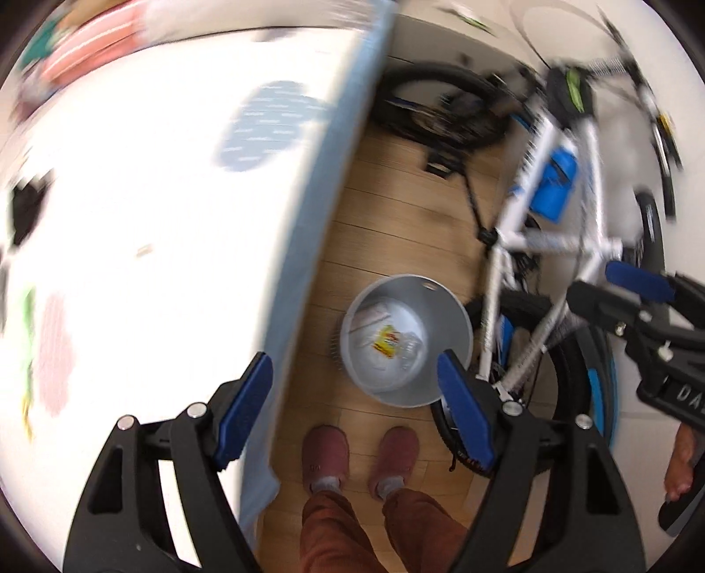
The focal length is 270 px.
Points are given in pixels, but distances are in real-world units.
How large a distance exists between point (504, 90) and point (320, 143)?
529 millimetres

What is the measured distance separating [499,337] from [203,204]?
1.842 feet

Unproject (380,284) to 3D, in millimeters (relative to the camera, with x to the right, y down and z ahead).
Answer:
(44, -4, 456)

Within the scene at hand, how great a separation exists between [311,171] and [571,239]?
434mm

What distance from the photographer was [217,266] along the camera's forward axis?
0.666 ft

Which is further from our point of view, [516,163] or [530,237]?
[516,163]

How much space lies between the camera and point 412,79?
54.4cm

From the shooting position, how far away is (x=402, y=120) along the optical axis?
0.738 metres

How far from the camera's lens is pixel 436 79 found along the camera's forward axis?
1.659 feet

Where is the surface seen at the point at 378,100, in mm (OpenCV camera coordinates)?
(75, -568, 682)

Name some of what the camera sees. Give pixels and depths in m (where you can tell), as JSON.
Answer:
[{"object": "yellow wrapper", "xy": [386, 342], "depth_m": 0.672}, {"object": "grey round bin", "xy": [445, 309], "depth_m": 0.507}, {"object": "clear plastic bottle", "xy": [410, 348]}]

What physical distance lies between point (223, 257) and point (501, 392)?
0.489m

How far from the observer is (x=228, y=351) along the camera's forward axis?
0.188 m

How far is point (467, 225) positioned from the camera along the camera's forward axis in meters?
0.812

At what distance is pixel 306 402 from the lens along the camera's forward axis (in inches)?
25.44

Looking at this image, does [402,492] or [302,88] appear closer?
[302,88]

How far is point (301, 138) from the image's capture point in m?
0.240

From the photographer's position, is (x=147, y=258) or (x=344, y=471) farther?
(x=344, y=471)
